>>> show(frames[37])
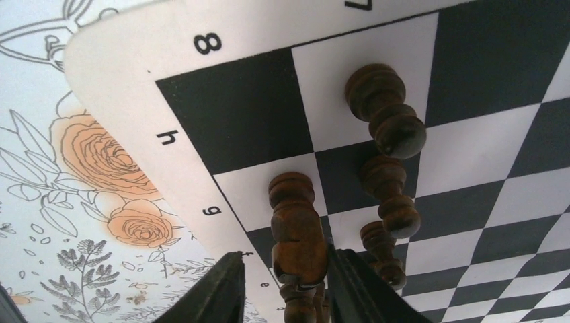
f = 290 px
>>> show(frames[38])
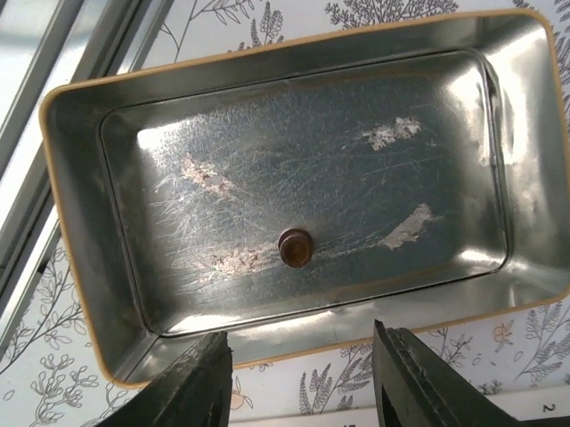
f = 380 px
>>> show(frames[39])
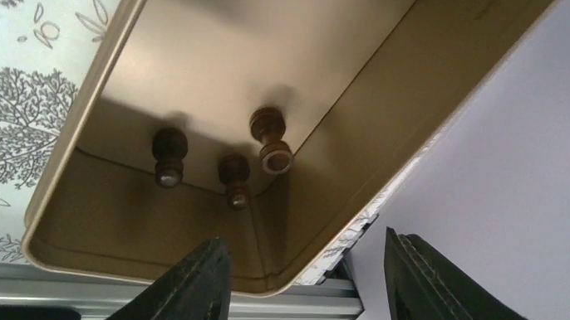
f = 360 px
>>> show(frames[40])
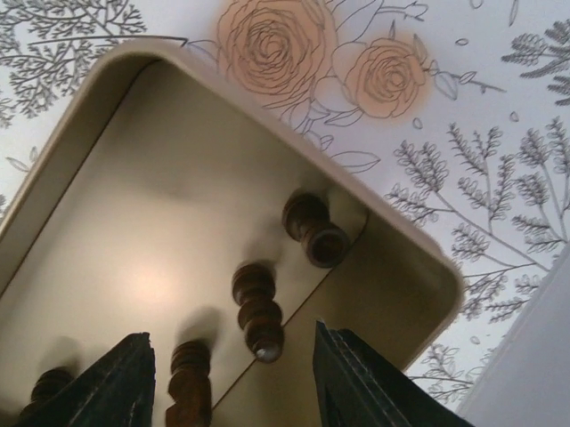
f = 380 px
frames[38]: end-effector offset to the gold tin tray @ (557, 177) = Right 10.6 centimetres, up 1.7 centimetres and forward 8.6 centimetres.
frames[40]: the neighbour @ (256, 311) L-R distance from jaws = Right 0.5 centimetres.
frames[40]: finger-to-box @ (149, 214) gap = 6.5 centimetres.
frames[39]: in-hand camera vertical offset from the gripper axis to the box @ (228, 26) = Up 4.8 centimetres.
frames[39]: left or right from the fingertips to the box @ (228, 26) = Left.
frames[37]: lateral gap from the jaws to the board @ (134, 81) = Left 4.2 centimetres.
